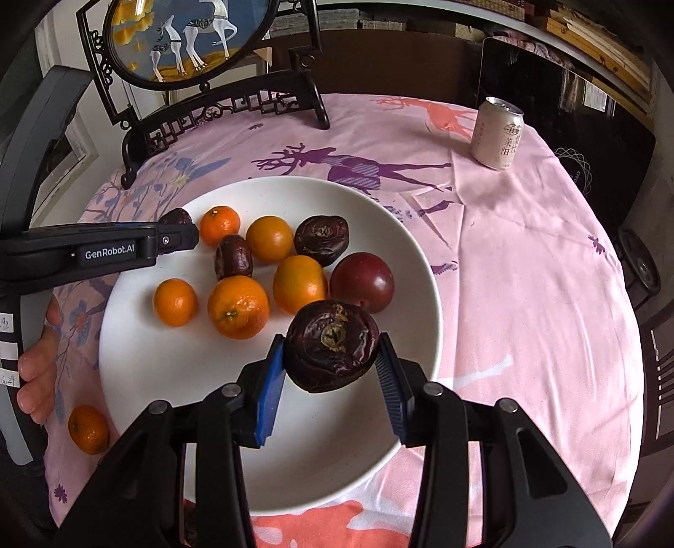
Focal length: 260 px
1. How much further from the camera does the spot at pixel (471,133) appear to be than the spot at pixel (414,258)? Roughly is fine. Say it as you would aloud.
seventeen centimetres
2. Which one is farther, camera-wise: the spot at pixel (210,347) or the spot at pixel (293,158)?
the spot at pixel (293,158)
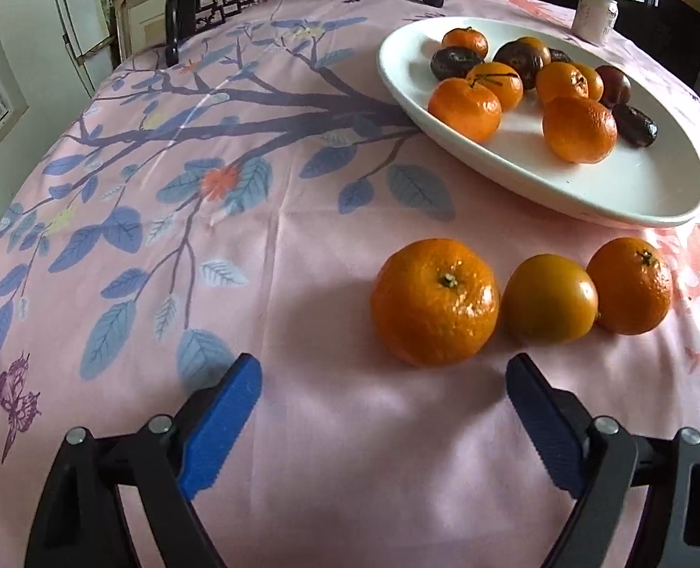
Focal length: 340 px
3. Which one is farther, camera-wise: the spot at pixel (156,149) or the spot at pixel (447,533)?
the spot at pixel (156,149)
